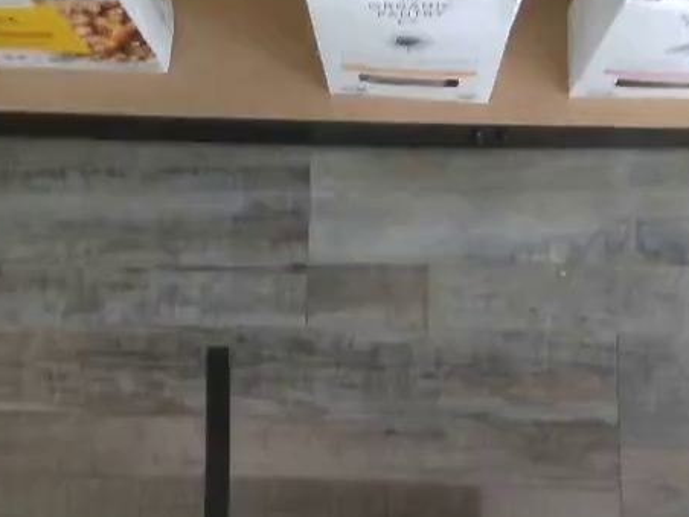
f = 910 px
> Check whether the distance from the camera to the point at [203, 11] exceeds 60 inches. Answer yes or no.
No
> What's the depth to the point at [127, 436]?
29.0 inches
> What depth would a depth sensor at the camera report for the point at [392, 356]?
28.8 inches
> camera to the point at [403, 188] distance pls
29.6 inches
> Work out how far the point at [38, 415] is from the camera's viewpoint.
29.3 inches
